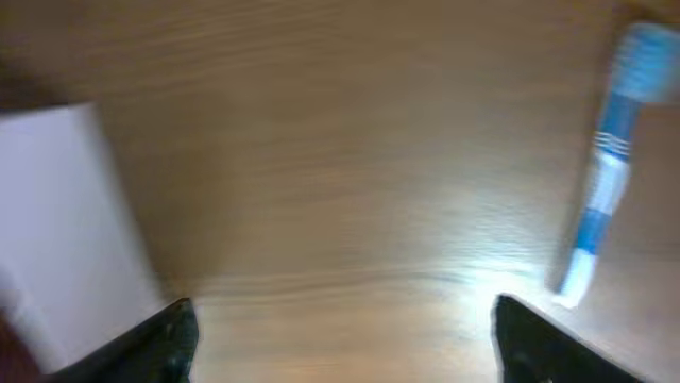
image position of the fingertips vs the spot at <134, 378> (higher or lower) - higher
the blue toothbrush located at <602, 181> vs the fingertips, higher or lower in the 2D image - higher
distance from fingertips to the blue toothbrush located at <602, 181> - 22.5 centimeters
